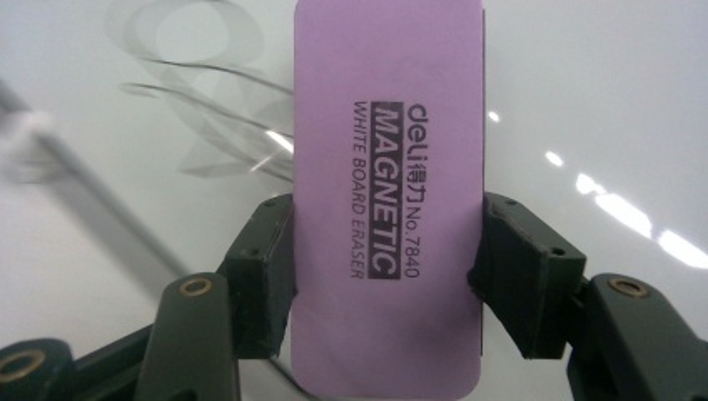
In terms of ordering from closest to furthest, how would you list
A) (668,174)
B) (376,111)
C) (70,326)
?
(376,111) → (70,326) → (668,174)

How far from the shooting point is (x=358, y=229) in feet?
0.29

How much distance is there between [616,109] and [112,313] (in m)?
0.24

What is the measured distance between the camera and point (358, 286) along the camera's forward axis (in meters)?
0.09

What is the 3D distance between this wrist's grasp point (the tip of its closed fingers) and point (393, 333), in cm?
3.5

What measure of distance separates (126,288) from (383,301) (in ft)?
0.42

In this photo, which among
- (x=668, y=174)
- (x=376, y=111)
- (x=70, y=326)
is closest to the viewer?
(x=376, y=111)

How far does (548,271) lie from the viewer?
6.5 cm

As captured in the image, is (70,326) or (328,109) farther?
(70,326)

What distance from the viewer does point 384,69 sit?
0.09 meters

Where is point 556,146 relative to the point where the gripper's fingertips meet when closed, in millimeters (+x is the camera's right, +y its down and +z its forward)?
(87, -32, 57)

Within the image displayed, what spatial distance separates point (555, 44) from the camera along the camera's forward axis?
0.565 ft

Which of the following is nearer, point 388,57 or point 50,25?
point 388,57

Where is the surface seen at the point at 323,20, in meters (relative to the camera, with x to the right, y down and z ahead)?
(-0.007, -0.044, 0.088)

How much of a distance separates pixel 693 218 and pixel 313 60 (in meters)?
0.18

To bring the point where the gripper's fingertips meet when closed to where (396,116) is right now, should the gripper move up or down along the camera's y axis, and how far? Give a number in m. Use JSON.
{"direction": "up", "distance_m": 0.027}

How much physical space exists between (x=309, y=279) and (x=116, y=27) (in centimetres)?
15.5

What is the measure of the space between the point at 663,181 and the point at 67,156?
269 mm

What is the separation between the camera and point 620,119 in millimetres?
168

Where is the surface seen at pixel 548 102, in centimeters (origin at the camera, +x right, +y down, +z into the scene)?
(9.2, -4.6, 17.1)

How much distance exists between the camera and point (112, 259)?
165 mm

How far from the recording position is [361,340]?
0.09 m

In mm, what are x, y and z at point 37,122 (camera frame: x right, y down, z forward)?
(-137, -33, 156)

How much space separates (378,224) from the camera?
3.46 inches

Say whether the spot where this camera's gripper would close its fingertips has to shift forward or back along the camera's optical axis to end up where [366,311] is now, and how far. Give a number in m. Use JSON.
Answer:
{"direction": "back", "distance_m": 0.022}

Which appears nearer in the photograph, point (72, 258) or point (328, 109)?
point (328, 109)
